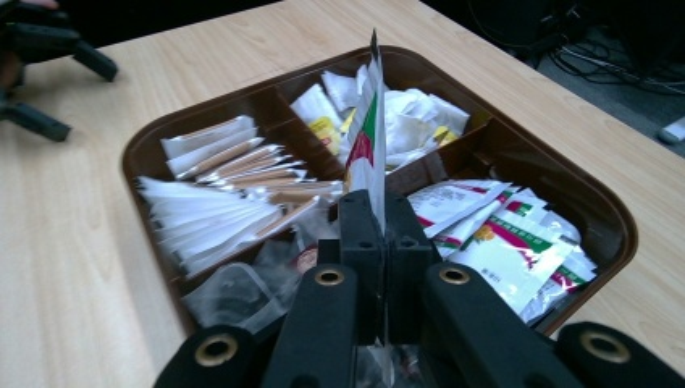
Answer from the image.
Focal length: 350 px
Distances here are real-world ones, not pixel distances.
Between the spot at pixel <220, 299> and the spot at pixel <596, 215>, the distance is 23.9 centimeters.
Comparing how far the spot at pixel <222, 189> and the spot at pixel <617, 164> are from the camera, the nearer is the spot at pixel <222, 189>.
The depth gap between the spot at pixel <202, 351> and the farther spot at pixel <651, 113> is 135.3 centimeters.
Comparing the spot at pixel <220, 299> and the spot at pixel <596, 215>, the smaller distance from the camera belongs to the spot at pixel <220, 299>.
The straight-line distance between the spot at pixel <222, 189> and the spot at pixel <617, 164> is 35.0 centimeters.
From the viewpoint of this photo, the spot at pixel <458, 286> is 6.7 centimeters away.
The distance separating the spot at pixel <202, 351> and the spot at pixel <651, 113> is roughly 189.1 centimeters.
